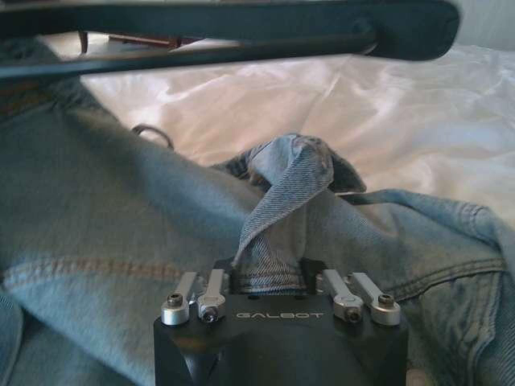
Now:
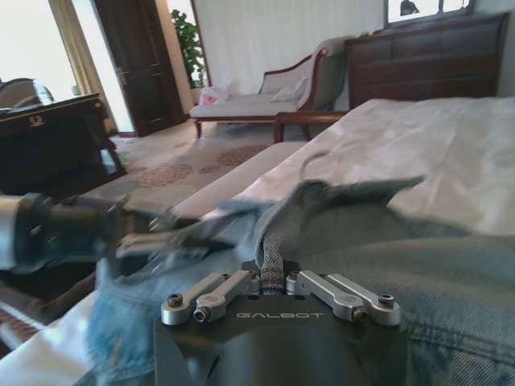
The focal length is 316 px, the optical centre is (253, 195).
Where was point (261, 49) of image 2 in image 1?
out of view
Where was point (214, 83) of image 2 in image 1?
out of view
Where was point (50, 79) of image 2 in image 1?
out of view
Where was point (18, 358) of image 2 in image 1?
out of view
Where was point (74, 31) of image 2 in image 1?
out of view
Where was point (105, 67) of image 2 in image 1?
out of view
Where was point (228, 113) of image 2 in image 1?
hidden
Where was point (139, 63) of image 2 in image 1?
out of view
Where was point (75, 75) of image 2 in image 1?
out of view
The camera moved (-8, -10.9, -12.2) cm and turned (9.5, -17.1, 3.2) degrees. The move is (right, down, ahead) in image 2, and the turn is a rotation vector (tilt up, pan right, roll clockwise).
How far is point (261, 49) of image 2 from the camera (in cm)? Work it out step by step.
Match in image 1: out of view, so can't triangulate
Depth ~ 381.1 cm
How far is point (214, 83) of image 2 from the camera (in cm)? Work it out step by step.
Match in image 1: out of view, so can't triangulate
Depth ~ 441.5 cm
